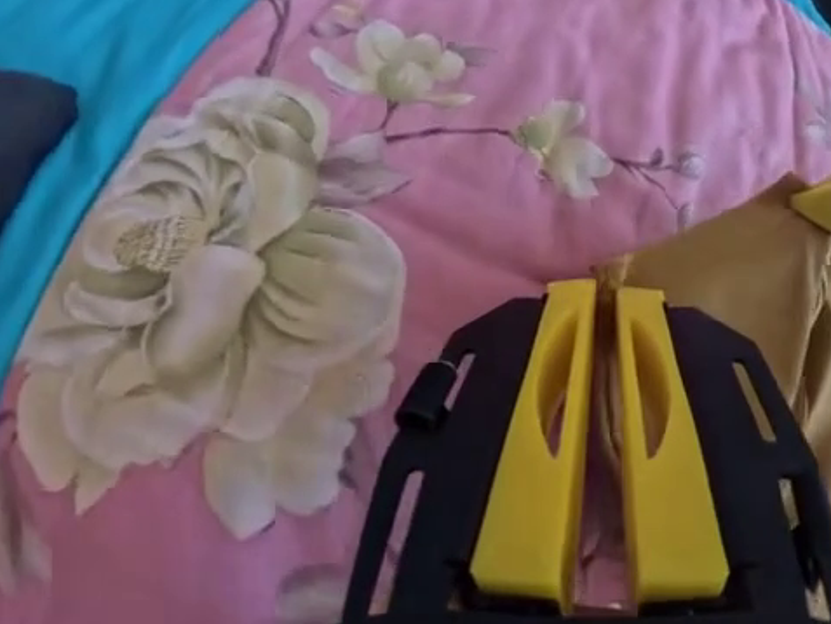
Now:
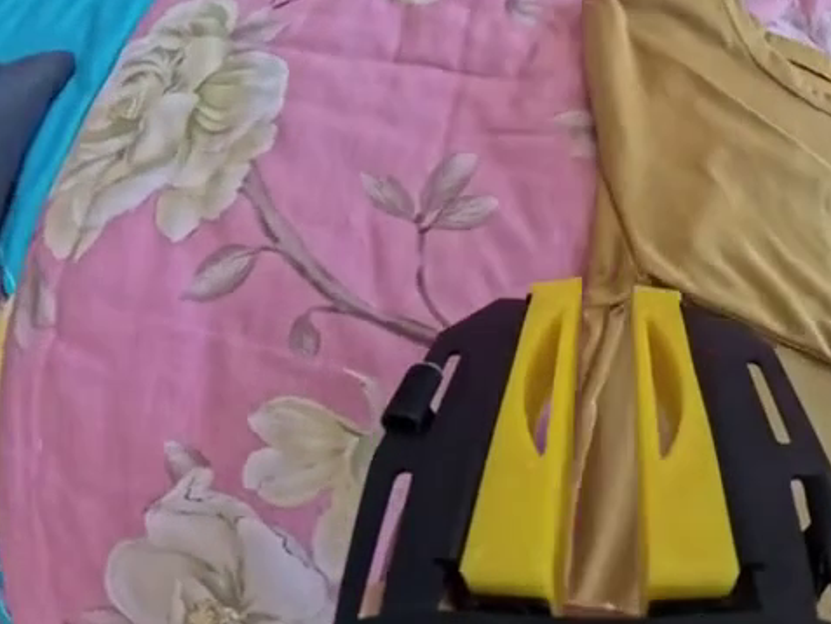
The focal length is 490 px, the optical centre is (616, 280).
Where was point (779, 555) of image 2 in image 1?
on the gripper
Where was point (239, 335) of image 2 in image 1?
out of view
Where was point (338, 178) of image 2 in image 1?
hidden
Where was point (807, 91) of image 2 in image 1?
out of view
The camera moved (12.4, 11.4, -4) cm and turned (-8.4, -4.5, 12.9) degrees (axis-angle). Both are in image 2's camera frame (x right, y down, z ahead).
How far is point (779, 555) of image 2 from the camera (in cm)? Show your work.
Same point in image 1: it moves with the camera, so can't triangulate
Estimated depth ≈ 6.2 cm
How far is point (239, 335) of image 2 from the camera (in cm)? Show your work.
Same point in image 1: out of view, so can't triangulate
Estimated depth ≈ 18.8 cm
